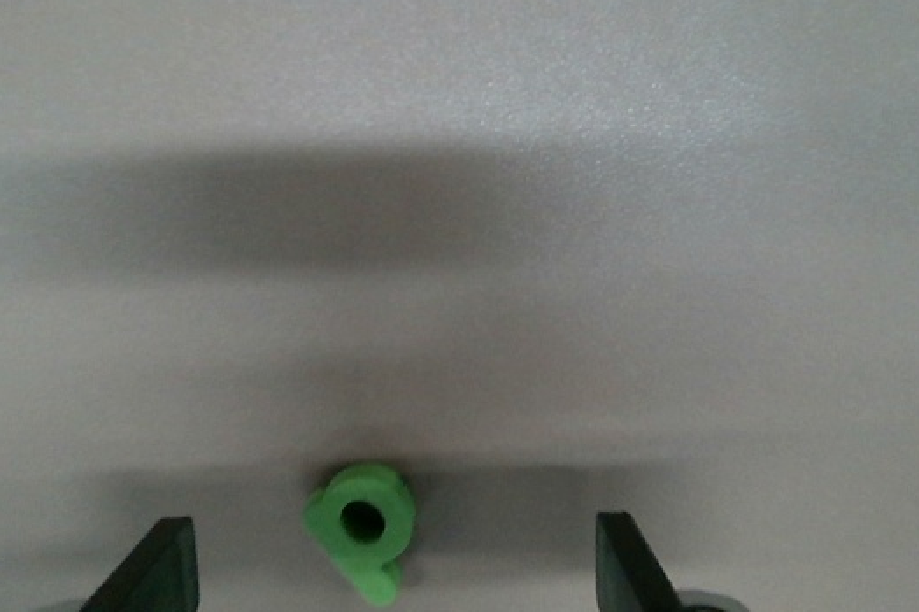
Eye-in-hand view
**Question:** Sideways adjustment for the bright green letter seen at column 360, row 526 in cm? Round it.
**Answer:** 1 to the left

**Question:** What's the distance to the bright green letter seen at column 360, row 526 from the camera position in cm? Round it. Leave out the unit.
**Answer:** 17

